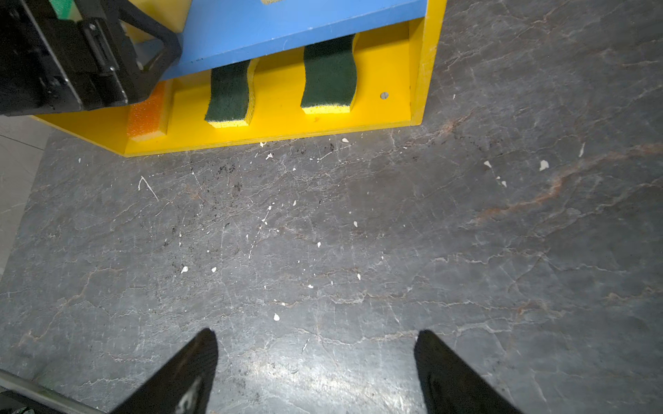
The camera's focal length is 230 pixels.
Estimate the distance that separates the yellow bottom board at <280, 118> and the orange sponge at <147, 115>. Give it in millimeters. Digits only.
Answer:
247
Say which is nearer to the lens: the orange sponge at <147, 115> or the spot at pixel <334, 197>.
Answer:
spot at pixel <334, 197>
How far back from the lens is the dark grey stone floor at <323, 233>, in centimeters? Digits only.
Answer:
28.8
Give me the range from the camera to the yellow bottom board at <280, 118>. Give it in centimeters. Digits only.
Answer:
33.2
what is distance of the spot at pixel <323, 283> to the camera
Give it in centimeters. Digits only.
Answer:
27.4
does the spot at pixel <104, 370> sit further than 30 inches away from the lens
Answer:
nope
